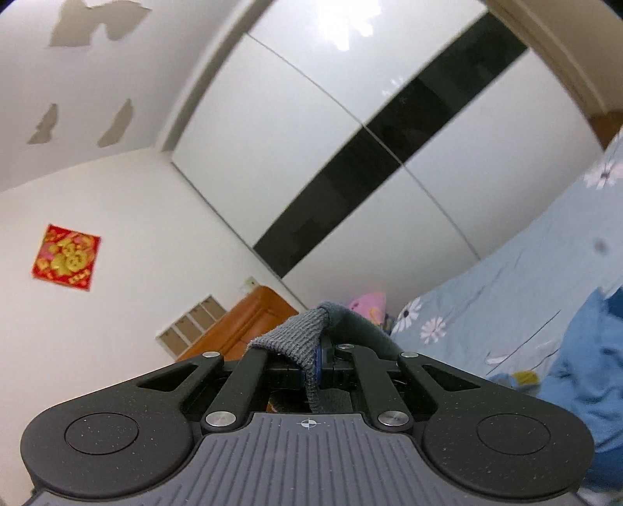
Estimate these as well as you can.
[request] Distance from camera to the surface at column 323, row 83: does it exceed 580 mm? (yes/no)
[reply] Yes
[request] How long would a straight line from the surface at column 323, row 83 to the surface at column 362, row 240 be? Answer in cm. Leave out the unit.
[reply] 93.9
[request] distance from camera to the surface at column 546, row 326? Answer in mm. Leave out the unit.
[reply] 534
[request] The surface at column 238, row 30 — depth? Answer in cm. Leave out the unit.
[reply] 144.6
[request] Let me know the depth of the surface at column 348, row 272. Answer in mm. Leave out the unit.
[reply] 1798
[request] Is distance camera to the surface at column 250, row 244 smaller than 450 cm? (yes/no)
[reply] Yes
